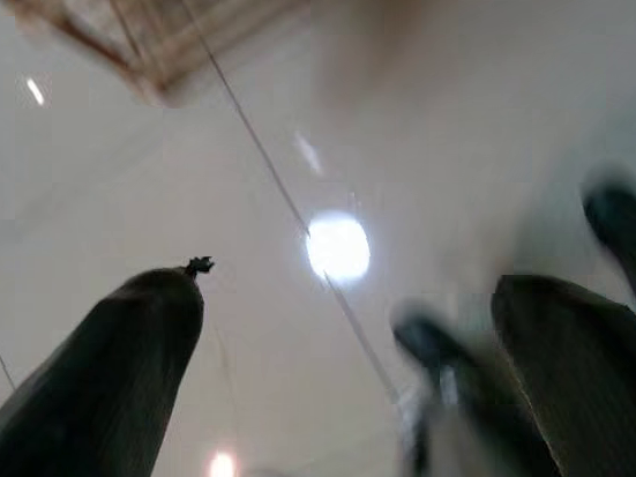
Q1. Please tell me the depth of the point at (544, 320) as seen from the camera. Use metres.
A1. 0.083

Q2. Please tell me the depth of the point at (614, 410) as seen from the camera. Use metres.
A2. 0.066

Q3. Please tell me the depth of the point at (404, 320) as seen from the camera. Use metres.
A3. 0.650

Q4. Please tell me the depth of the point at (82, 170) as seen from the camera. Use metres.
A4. 0.781

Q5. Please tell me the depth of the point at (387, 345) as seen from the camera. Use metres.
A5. 0.659

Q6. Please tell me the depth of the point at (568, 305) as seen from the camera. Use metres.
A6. 0.078

